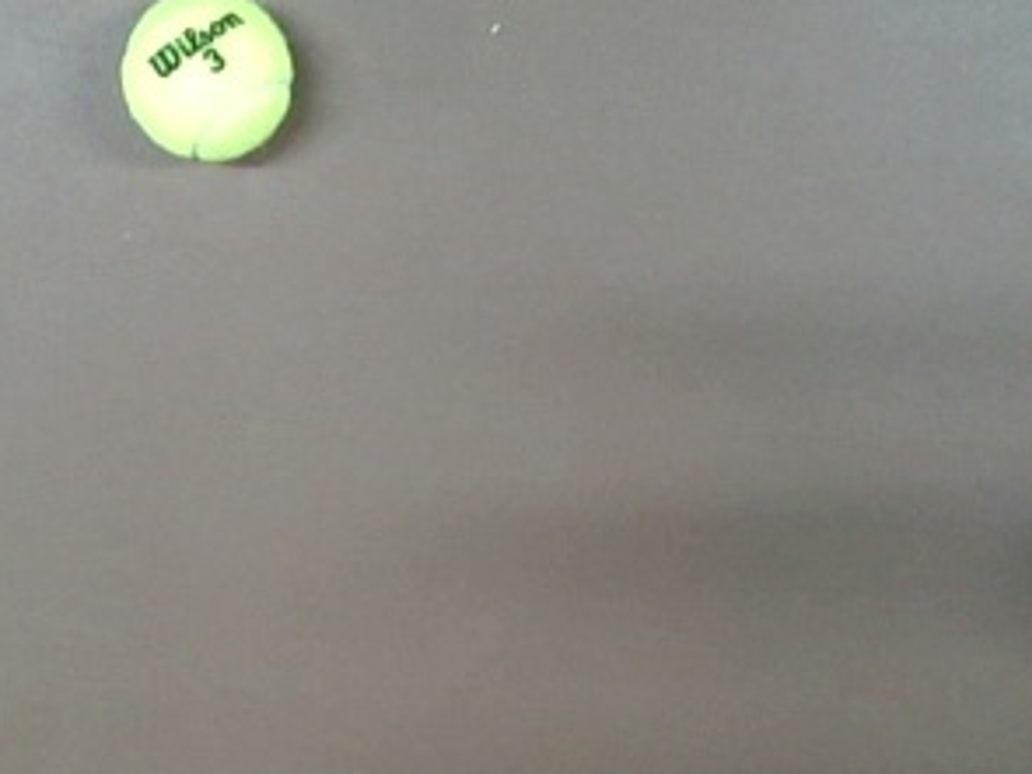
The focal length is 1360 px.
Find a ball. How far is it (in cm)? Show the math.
Location: (208, 54)
Edges: (124, 75), (292, 75)
Size in pixels = 292 - 124 = 168 px
True size ≈ 6.6 cm
Distance = focal length × true size / size in pixels = 1360 × 6.6 / 168 = 53.4 cm
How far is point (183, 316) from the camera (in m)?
0.606
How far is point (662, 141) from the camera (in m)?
0.591
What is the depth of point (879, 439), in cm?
61.8
